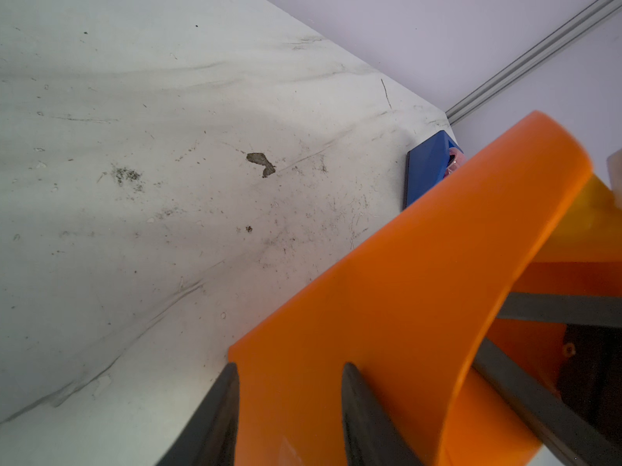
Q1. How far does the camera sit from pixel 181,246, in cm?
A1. 19.0 centimeters

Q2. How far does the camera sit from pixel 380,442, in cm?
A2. 6.3 centimeters

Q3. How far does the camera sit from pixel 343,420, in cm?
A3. 8.7 centimeters

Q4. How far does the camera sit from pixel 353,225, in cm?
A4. 32.0 centimeters

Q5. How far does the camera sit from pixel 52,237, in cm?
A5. 14.6 centimeters

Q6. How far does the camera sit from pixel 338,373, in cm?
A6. 9.4 centimeters

